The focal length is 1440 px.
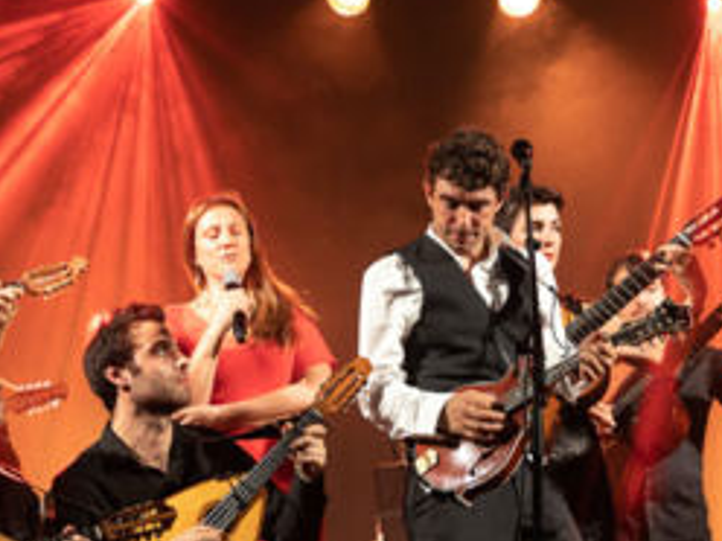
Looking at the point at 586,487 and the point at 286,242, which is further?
the point at 286,242

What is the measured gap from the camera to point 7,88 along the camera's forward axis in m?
8.89

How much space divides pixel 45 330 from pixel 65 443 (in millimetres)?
687

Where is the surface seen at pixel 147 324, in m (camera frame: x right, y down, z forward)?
(-0.79, 0.20, 5.47)

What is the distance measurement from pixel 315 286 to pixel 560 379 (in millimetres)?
3777

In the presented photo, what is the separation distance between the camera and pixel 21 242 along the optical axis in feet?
28.6

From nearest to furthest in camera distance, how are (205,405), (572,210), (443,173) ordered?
(443,173), (205,405), (572,210)

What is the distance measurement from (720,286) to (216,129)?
127 inches

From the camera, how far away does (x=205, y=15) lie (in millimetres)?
8897

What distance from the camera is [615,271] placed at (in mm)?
6278

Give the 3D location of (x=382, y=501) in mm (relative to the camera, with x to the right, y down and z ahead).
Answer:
(113, 1204, 7458)

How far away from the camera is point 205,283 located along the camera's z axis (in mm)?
6502

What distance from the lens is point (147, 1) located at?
8895mm

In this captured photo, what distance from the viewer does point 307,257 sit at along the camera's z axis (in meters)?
8.66

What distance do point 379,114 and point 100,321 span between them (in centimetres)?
286

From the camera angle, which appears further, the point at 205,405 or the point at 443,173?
the point at 205,405

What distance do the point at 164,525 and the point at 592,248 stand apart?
4259mm

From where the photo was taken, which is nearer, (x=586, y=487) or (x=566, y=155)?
(x=586, y=487)

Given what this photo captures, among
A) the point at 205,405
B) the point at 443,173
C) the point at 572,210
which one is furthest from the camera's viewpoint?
the point at 572,210

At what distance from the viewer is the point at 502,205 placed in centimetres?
561

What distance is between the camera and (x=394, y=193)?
872 cm

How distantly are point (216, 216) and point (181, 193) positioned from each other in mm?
2513

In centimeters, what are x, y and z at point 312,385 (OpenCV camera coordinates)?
(-20, 48, 607)
